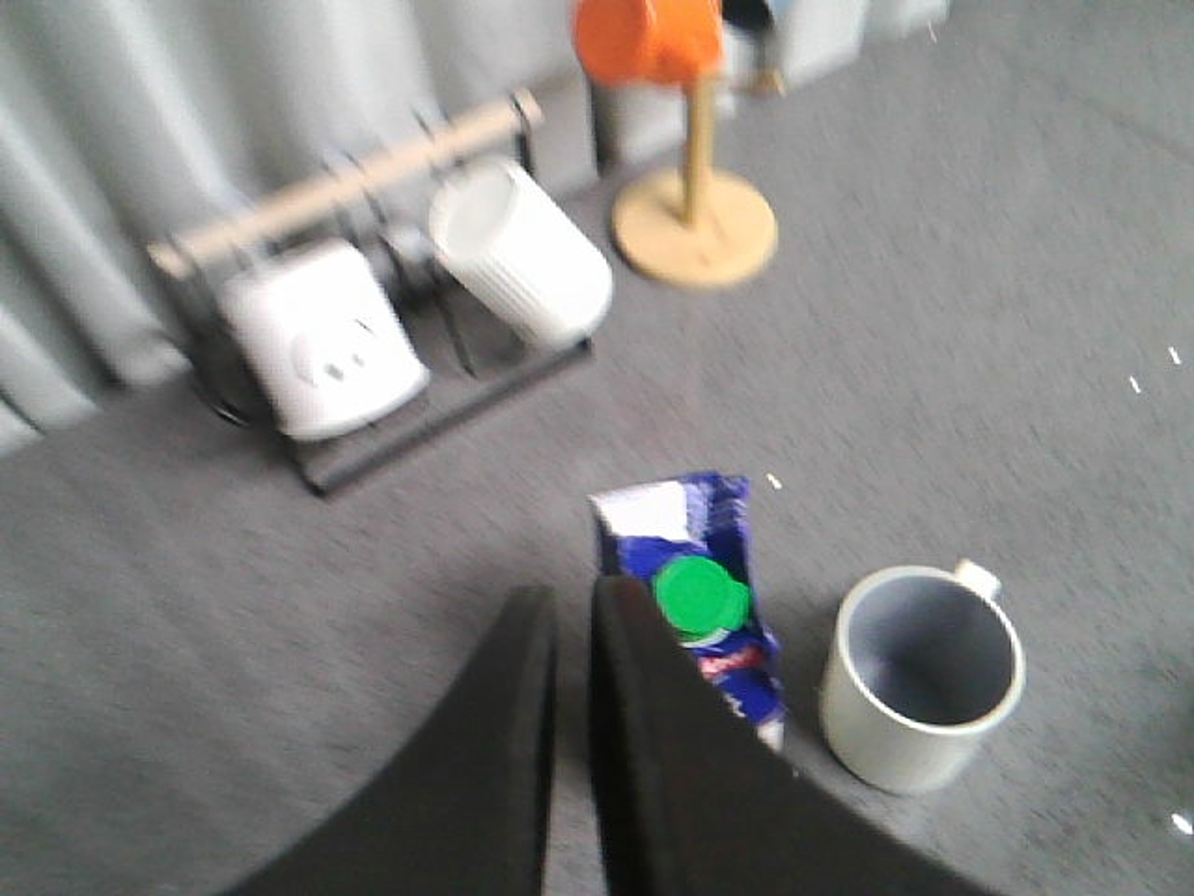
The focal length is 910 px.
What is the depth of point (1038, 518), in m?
0.580
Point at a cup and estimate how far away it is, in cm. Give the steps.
Location: (926, 658)
Edge pixels: (911, 566), (932, 788)
Span in the image = √((932 - 911)² + (788 - 566)²) = 223 px
True span ≈ 11.5 cm
Depth = focal length · true span / span in the image = 910 · 11.5 / 223 = 46.9 cm
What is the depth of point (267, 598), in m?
0.583
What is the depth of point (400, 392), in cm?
55.2
